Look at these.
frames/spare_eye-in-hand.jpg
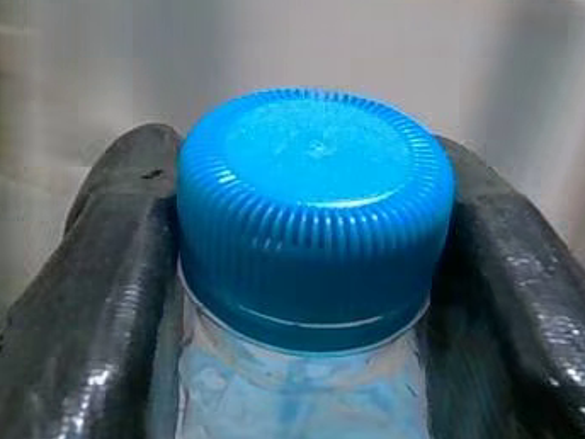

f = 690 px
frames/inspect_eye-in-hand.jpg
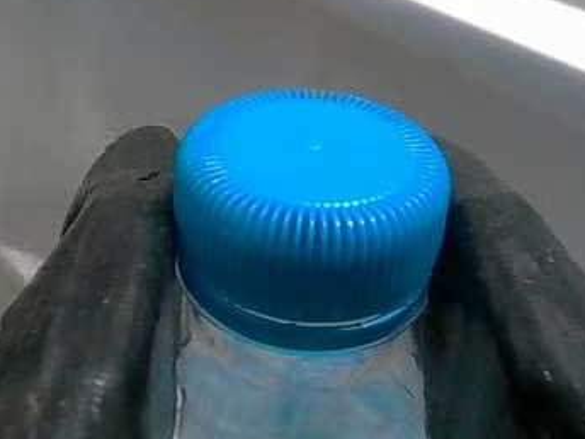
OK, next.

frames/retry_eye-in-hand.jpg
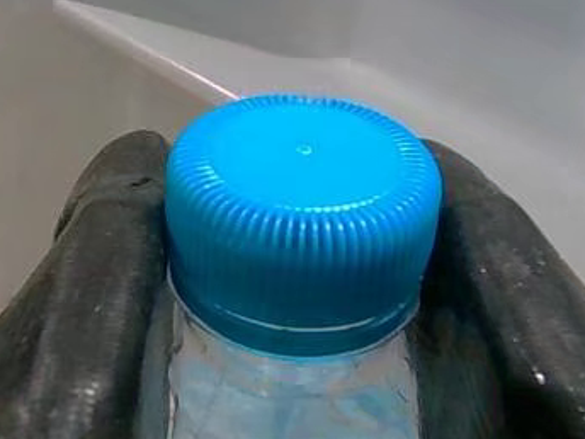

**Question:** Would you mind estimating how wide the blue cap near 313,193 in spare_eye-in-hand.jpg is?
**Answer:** 28 mm

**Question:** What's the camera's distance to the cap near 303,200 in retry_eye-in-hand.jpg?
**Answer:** 67 mm

